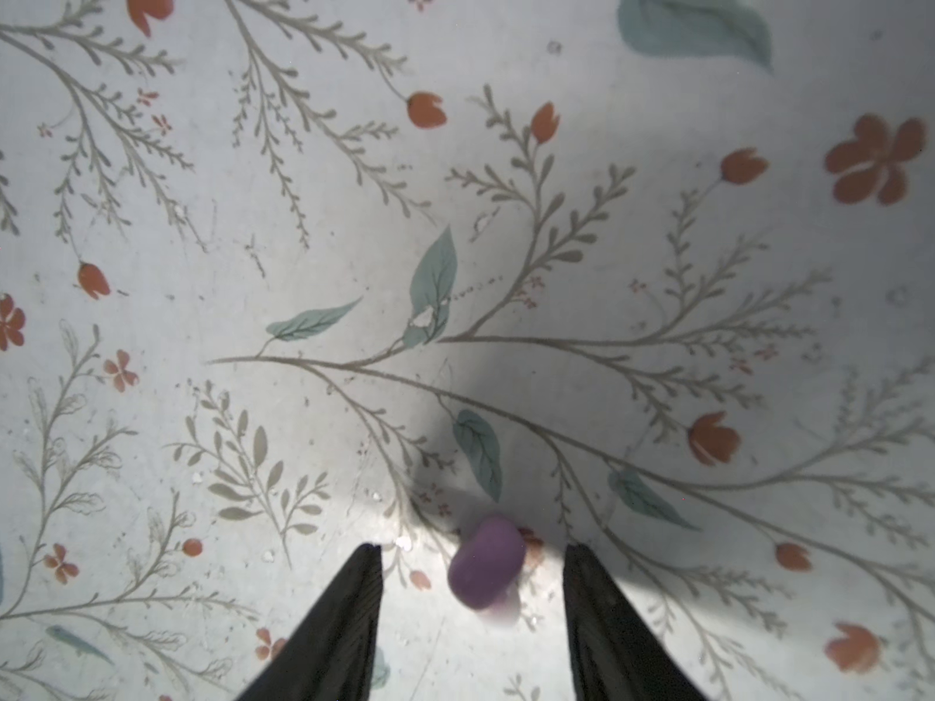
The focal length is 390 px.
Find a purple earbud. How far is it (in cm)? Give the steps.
Position in the image: (485, 571)
Opposite edges: (462, 543), (513, 583)
Span in pixels = √((513 - 462)² + (583 - 543)²) = 65 px
True span ≈ 1.5 cm
Distance = focal length × true span / span in pixels = 390 × 1.5 / 65 = 9.0 cm
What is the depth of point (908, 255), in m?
0.08
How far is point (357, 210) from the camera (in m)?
0.10
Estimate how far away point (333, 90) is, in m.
0.10
